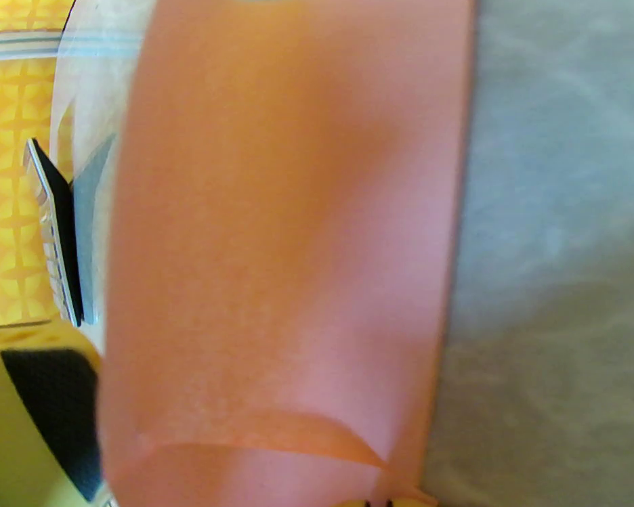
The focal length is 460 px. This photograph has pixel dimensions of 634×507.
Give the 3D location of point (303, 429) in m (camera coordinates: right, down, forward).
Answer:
(-0.004, 0.041, 0.100)

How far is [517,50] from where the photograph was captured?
0.192 ft

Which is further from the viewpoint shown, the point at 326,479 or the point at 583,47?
the point at 326,479

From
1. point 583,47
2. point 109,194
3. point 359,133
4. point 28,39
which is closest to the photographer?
point 583,47

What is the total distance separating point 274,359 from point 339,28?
75mm

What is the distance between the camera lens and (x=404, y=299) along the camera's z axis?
79mm

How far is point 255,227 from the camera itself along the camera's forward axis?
4.25 inches

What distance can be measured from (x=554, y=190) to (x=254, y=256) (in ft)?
0.233

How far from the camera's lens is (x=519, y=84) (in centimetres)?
5.9

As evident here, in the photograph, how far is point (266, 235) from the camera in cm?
10.5

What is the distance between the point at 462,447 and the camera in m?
0.073

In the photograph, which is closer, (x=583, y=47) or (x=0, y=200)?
(x=583, y=47)

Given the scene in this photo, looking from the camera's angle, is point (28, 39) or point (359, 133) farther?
point (28, 39)

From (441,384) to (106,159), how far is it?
0.792 feet

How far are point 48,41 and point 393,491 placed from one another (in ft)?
2.520

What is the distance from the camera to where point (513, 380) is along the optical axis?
64 mm

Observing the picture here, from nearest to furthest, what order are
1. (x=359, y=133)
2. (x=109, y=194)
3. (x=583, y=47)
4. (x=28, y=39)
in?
(x=583, y=47), (x=359, y=133), (x=109, y=194), (x=28, y=39)

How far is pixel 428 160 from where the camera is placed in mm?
72

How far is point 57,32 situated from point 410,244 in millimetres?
748

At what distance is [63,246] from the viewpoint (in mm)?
349

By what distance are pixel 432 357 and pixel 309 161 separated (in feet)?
0.152

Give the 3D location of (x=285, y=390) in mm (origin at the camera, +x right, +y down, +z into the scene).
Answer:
(-8, 32, 103)

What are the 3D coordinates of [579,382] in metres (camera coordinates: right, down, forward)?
(0.038, 0.019, 0.056)
